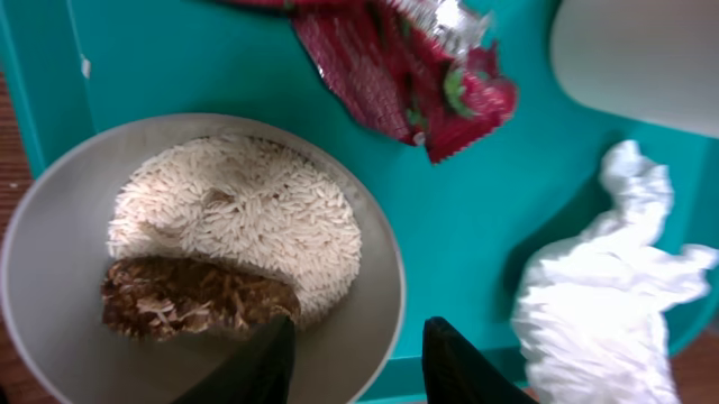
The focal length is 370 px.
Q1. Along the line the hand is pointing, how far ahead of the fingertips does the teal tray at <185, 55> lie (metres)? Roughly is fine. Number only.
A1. 0.08

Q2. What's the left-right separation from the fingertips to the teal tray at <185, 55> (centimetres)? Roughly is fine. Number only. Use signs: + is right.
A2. -6

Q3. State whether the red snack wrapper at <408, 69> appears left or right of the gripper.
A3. right

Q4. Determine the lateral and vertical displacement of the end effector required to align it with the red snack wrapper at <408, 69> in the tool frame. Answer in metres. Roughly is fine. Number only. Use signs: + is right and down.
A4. [0.02, -0.06]

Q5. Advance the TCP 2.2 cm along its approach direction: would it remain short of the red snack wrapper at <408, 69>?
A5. Yes.

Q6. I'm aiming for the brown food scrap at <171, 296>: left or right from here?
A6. left

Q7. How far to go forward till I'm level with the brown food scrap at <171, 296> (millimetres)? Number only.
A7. 33

